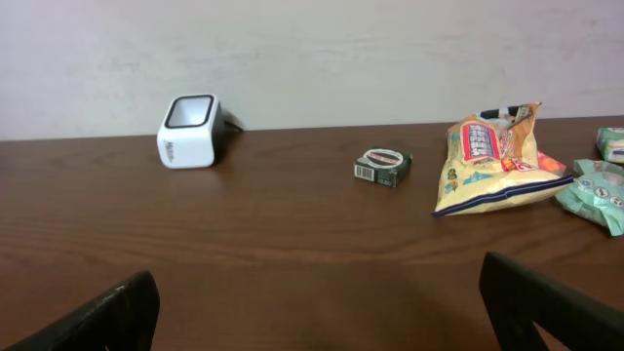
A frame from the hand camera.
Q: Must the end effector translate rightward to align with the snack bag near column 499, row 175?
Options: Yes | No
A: Yes
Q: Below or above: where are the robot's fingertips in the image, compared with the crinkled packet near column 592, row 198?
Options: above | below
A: below
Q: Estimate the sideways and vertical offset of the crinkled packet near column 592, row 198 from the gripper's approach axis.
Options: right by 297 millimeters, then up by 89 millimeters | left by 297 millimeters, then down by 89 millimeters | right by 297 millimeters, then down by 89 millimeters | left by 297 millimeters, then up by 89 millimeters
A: right by 297 millimeters, then down by 89 millimeters
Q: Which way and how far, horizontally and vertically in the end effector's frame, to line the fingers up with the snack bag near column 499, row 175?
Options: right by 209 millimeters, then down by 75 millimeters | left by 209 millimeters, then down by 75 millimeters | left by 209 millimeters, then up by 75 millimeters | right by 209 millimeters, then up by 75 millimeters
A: right by 209 millimeters, then down by 75 millimeters
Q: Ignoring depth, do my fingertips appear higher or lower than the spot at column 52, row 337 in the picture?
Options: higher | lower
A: higher
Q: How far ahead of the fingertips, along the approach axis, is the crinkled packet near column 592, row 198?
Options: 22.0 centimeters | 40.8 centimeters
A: 22.0 centimeters
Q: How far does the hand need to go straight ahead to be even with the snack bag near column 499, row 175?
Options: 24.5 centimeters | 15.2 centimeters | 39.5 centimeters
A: 24.5 centimeters
